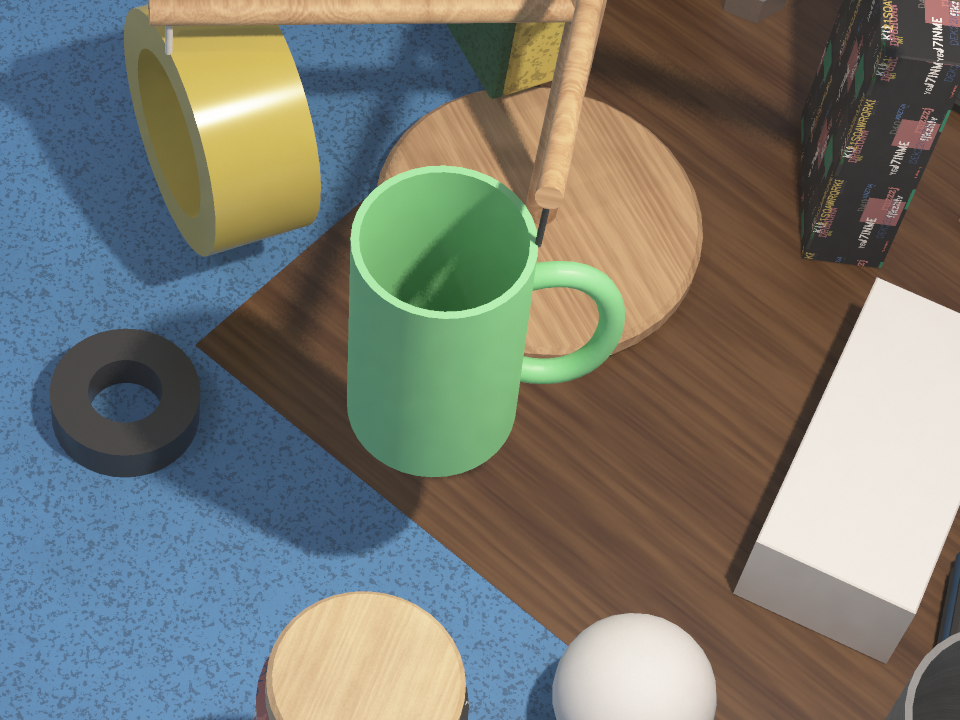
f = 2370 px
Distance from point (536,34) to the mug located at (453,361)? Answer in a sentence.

The mug located at (453,361) and point (536,34) are 11.3 inches apart.

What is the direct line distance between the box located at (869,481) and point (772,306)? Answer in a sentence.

The actual distance between the box located at (869,481) and point (772,306) is close to 5.2 inches.

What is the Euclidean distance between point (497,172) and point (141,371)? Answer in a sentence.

A string stretched from point (497,172) to point (141,371) would measure 7.9 inches.

